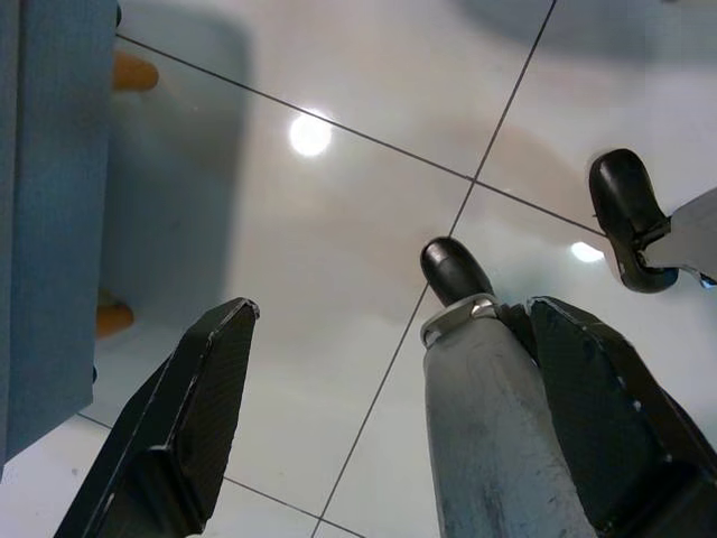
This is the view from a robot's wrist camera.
Euclidean the point at [502, 96]–the white tile floor at pixel [335, 223] (inches)	12.0
the point at [331, 192] camera distance (inches)	27.5
depth reading for the white tile floor at pixel [335, 223] (inches)	27.7
